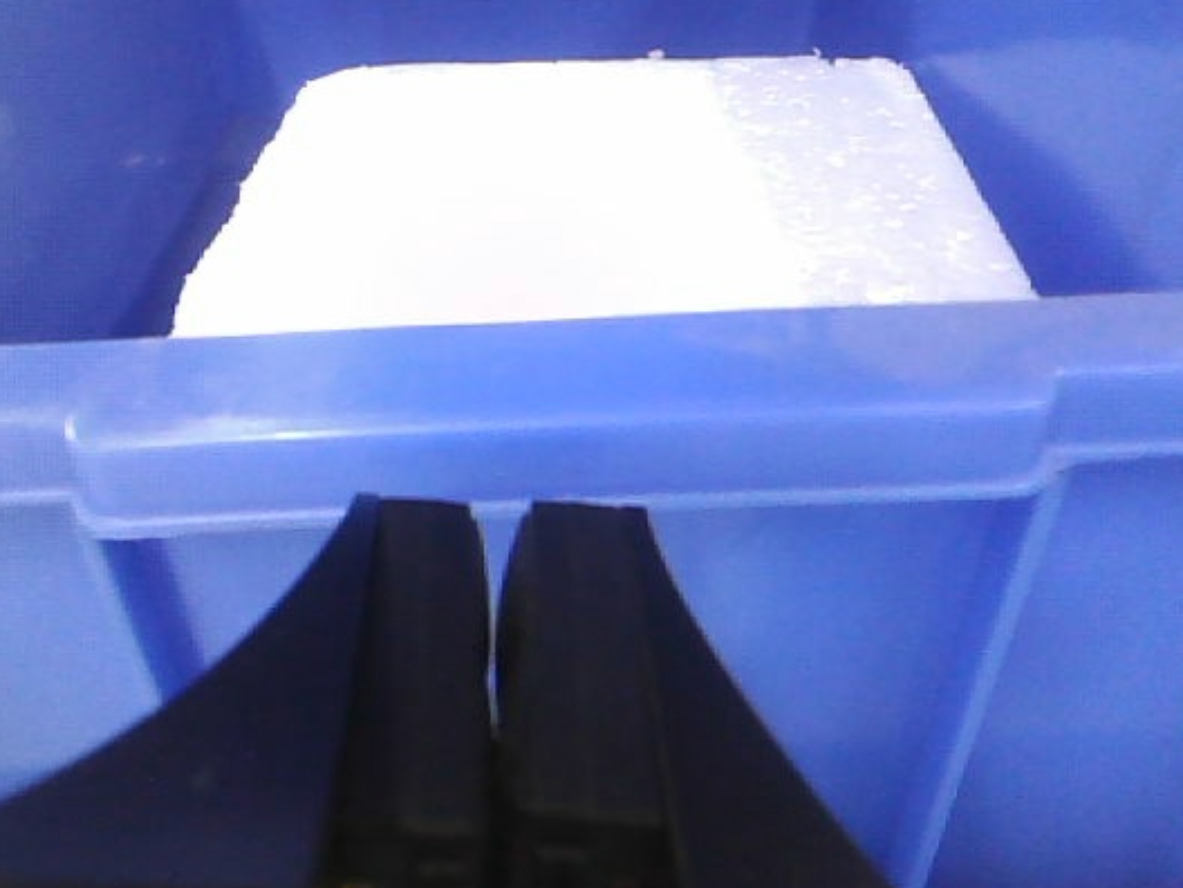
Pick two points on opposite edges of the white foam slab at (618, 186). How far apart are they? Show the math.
Physical size ≈ 24.0 cm
Edge pixels: (234, 204), (966, 170)
Apparent size = √((966 - 234)² + (204 - 170)²) = 733 px
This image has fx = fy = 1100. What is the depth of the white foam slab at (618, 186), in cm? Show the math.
Distance = focal length × physical size / apparent size = 1100 × 24.0 / 733 = 36.0 cm
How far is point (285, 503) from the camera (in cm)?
15.4
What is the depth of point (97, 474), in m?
0.153
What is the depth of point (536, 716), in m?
0.082
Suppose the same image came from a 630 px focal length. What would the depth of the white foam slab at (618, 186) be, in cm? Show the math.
Distance = focal length × physical size / apparent size = 630 × 24.0 / 733 = 20.6 cm
